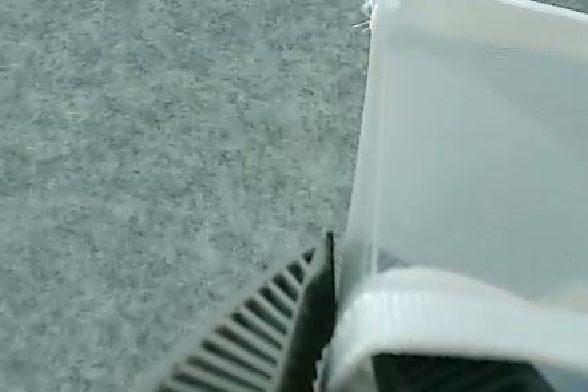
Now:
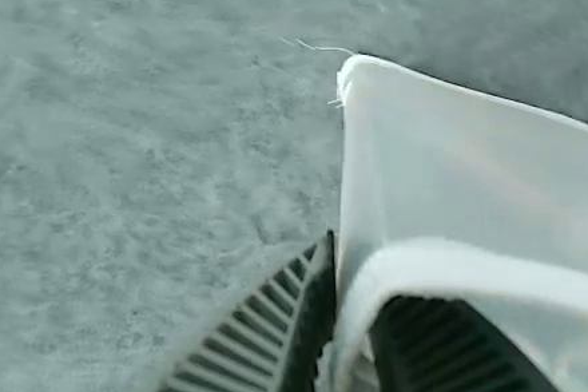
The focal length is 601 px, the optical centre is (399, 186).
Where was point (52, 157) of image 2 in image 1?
[26, 254]
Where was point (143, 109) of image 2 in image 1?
[118, 181]
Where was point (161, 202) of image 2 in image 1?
[152, 275]
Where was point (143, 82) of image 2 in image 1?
[114, 154]
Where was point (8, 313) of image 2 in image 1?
out of view
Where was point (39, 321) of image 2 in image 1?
out of view
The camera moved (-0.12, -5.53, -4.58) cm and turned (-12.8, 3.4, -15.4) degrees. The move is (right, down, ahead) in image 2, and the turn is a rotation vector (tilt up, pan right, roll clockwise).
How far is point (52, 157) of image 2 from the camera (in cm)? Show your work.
Match in image 1: (26, 254)
Lens distortion: small
Corrected for the turn = (26, 254) rotated by (12.8, -3.4, 15.4) degrees = (-19, 8)
Parallax in y = 8 − 157 = -149 px
Pixels from centre = 8 − 186 = -178 px
Depth = (focal length × move down − pixels from centre × move ahead) ÷ parallax = (601 × (-5.53) − (-178) × (-4.58)) ÷ (-149) = (-3323.53 − 815.24) ÷ (-149) = -4138.77 ÷ (-149) = 27.8 cm
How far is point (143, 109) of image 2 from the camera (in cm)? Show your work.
Match in image 1: (118, 181)
Lens distortion: small
Corrected for the turn = (118, 181) rotated by (12.8, -3.4, 15.4) degrees = (92, -43)
Parallax in y = -43 − 109 = -152 px
Pixels from centre = -43 − 186 = -229 px
Depth = (focal length × move down − pixels from centre × move ahead) ÷ parallax = (601 × (-5.53) − (-229) × (-4.58)) ÷ (-152) = (-3323.53 − 1048.82) ÷ (-152) = -4372.35 ÷ (-152) = 28.8 cm
